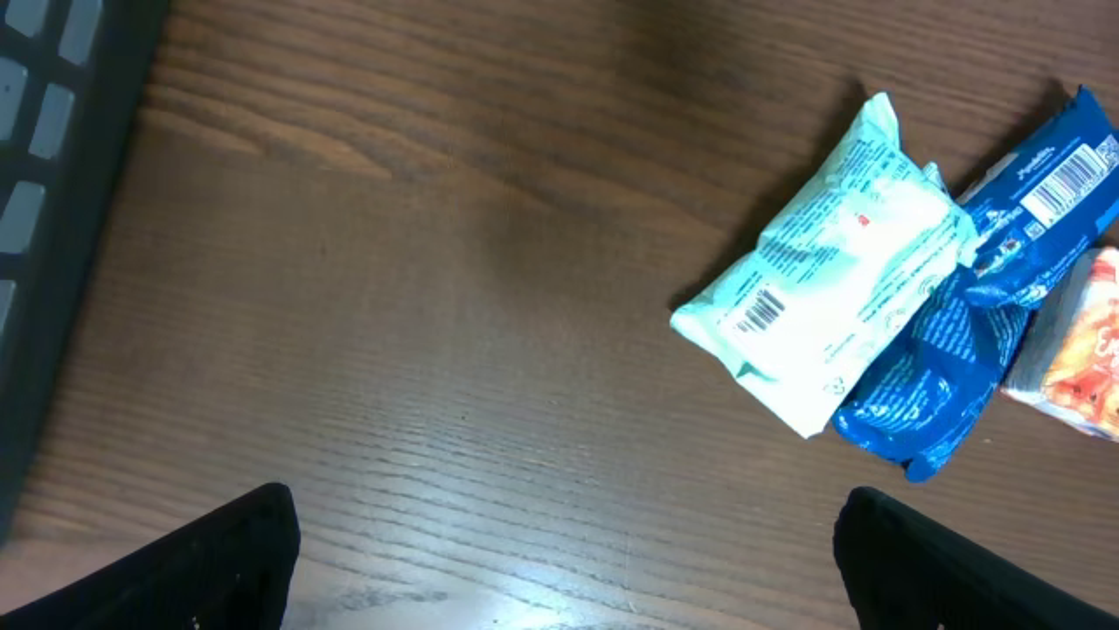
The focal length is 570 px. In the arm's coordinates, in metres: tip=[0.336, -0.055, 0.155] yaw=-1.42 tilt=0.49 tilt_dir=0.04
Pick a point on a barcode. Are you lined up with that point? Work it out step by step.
Barcode: at (766, 307)
Where the gripper would land: (540, 400)
Error right in the picture ≈ 0.095 m
Error up in the picture ≈ 0.043 m
Picture right, in the arm's axes = (cos(yaw), sin(yaw)) = (cos(-1.42), sin(-1.42)) = (0.150, -0.989)
Picture up, in the arm's axes = (-sin(yaw), cos(yaw)) = (0.989, 0.150)
Move = error right * picture right + error up * picture up = 0.095 * (0.150, -0.989) + 0.043 * (0.989, 0.150) = (0.057, -0.088) m
Target = tip + move = (0.336, -0.055) + (0.057, -0.088) = (0.393, -0.143) m
Length of the move = sqrt(0.057^2 + (-0.088)^2) = 0.105 m
Lined up (within 0.02 m)? 0.105 >= 0.02, so no
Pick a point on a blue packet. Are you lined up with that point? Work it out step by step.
Blue packet: at (1042, 202)
Where the gripper would land: (540, 400)
Error right in the picture ≈ 0.213 m
Error up in the picture ≈ 0.090 m
Picture right, in the arm's axes = (cos(yaw), sin(yaw)) = (cos(-1.42), sin(-1.42)) = (0.150, -0.989)
Picture up, in the arm's axes = (-sin(yaw), cos(yaw)) = (0.989, 0.150)
Move = error right * picture right + error up * picture up = 0.213 * (0.150, -0.989) + 0.090 * (0.989, 0.150) = (0.121, -0.197) m
Target = tip + move = (0.336, -0.055) + (0.121, -0.197) = (0.457, -0.252) m
Length of the move = sqrt(0.121^2 + (-0.197)^2) = 0.231 m
Lined up (within 0.02 m)? 0.231 >= 0.02, so no
